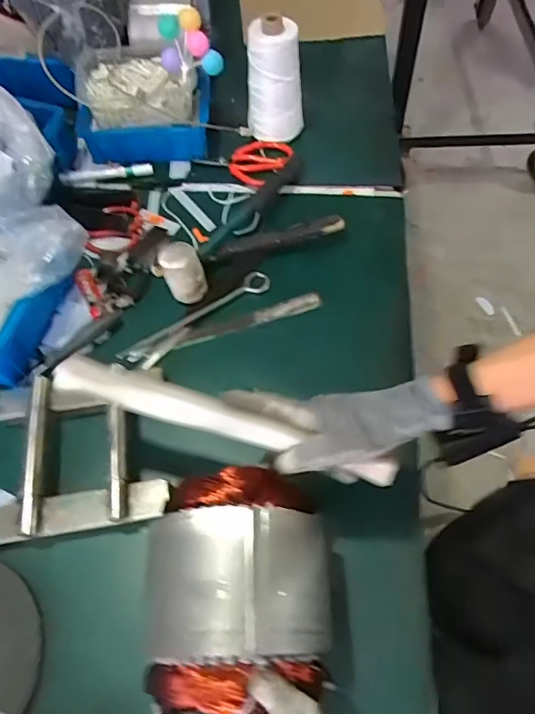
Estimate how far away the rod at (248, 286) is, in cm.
66.2
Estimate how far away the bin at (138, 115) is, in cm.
77.2
